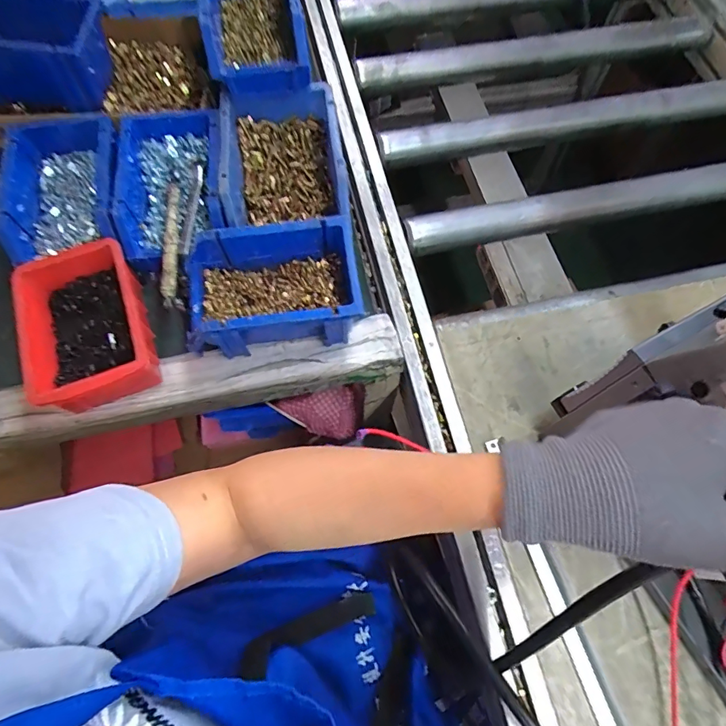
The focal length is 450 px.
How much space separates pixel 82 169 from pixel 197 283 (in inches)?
8.44

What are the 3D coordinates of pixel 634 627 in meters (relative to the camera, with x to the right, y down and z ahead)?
(0.233, 0.227, 0.387)

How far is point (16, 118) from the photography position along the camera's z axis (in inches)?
19.44

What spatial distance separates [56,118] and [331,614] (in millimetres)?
610

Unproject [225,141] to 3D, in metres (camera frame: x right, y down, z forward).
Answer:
(-0.142, -0.230, 0.468)

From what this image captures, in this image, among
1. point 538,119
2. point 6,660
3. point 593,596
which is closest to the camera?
point 6,660

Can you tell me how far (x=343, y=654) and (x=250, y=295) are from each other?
0.38 metres

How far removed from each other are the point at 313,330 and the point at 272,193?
6.60 inches

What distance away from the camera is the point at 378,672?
49.3cm

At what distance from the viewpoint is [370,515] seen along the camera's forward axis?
0.873 ft

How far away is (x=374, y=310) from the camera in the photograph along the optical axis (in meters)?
0.47

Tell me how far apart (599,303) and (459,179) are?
0.50 m

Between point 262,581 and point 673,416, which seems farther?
point 262,581

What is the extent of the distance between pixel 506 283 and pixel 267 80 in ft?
1.63

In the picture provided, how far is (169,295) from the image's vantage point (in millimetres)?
424

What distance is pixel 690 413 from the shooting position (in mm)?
213

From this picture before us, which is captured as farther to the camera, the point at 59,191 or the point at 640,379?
the point at 59,191

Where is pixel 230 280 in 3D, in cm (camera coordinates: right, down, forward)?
(-13.3, -8.3, 45.3)

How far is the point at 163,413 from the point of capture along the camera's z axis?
1.424 ft

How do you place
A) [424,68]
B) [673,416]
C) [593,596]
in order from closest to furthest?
1. [673,416]
2. [593,596]
3. [424,68]

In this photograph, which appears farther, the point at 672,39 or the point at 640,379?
the point at 672,39

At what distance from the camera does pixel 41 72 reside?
0.49 metres

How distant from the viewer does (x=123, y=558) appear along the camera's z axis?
0.23 metres
